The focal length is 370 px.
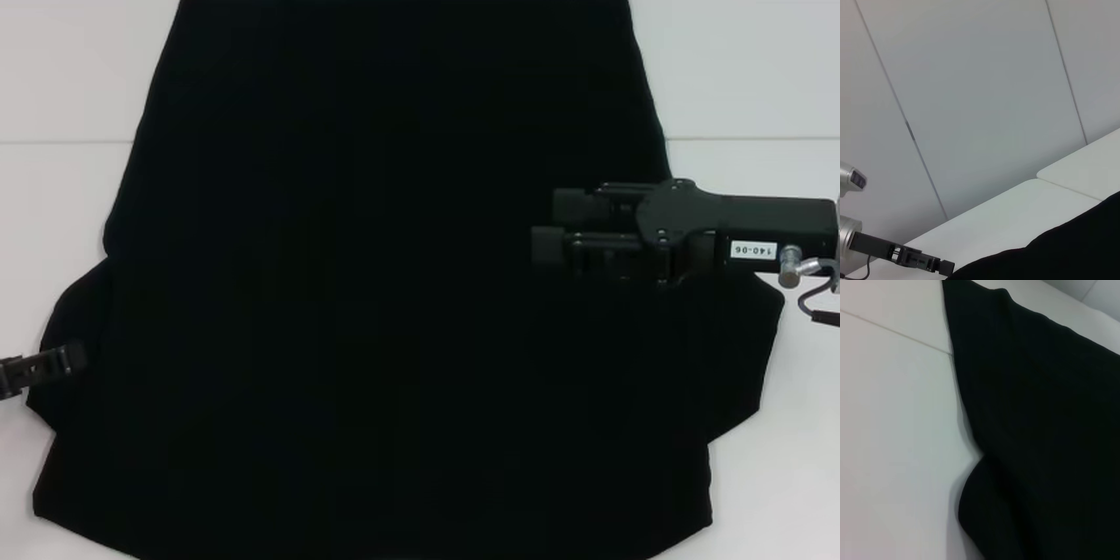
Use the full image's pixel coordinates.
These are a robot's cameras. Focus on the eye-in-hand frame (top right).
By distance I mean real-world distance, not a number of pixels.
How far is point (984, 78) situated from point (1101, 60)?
29.8cm

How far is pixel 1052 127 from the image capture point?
0.891 metres

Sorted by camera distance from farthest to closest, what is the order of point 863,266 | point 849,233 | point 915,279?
point 863,266 → point 915,279 → point 849,233

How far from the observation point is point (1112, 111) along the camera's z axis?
939 mm

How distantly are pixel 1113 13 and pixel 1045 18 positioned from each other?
0.177 m

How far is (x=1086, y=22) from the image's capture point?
2.849 ft

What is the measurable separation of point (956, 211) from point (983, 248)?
0.228 m

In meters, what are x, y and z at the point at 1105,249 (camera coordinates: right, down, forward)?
(0.169, 0.148, 0.512)

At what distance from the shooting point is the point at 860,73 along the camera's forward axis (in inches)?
28.69

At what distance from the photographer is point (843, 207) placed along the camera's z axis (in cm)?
76.7

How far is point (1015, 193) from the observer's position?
79.5 cm

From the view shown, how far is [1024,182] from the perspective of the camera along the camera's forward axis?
34.99 inches

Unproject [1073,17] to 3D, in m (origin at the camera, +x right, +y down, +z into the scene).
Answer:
(0.212, -0.276, 0.856)

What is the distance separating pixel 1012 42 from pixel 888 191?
0.418 metres

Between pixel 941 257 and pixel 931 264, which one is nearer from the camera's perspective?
pixel 931 264

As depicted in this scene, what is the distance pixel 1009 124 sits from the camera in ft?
2.798

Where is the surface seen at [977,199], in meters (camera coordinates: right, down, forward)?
(-0.006, 0.137, 0.861)

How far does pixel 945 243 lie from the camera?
2.289 feet

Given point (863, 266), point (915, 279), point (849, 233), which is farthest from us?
point (863, 266)

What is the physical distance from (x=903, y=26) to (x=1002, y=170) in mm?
381

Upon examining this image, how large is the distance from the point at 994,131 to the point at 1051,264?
37.9cm

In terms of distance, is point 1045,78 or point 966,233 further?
point 1045,78
